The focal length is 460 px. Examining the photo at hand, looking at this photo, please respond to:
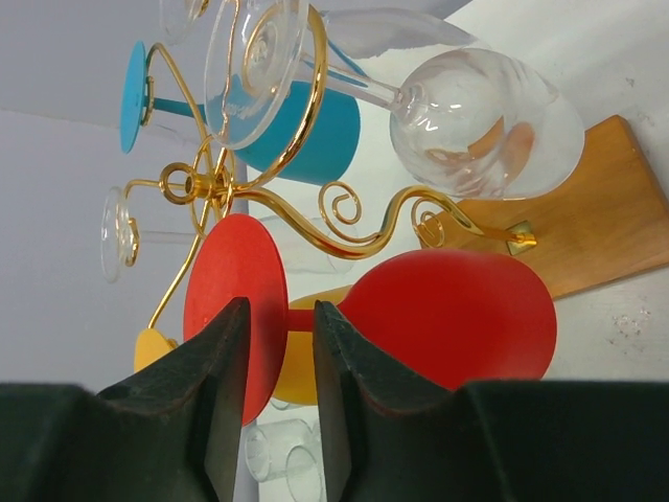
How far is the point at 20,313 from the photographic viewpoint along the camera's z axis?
59.4cm

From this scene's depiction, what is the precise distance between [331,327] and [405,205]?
458 mm

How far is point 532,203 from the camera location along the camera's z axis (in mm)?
419

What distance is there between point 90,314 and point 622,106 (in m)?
0.69

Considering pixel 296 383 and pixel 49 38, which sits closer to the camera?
pixel 296 383

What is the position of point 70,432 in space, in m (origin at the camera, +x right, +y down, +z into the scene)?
(-0.019, 0.013, 0.031)

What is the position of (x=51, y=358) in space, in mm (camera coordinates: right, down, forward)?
(-406, 154, 611)

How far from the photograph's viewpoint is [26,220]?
617 mm

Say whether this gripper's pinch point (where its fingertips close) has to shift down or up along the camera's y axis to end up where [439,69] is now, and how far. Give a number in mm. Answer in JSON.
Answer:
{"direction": "up", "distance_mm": 98}

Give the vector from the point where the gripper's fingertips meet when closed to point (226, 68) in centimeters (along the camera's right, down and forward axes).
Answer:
(-2.3, -8.7, 1.9)

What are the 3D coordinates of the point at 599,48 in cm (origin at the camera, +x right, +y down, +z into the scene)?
(22.3, -17.1, 40.3)

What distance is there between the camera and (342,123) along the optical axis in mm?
351

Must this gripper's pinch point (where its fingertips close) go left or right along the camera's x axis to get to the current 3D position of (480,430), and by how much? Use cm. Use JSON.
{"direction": "right", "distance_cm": 2.8}

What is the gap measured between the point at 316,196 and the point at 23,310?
453 mm

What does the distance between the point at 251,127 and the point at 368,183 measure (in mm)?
468

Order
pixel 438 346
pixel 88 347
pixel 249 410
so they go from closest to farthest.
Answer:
1. pixel 249 410
2. pixel 438 346
3. pixel 88 347

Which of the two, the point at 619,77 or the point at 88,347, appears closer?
the point at 619,77

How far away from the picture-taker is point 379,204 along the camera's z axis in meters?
0.59

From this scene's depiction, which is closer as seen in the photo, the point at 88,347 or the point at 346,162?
the point at 346,162

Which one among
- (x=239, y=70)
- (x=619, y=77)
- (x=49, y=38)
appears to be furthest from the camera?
(x=49, y=38)

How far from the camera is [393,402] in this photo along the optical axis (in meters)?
0.07

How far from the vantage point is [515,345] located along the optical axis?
21.6 centimetres

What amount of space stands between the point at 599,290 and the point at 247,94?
0.35 metres

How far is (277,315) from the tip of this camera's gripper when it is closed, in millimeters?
11

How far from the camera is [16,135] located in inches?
24.58

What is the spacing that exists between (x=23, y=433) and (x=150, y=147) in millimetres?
812

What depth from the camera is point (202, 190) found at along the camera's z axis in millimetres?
233
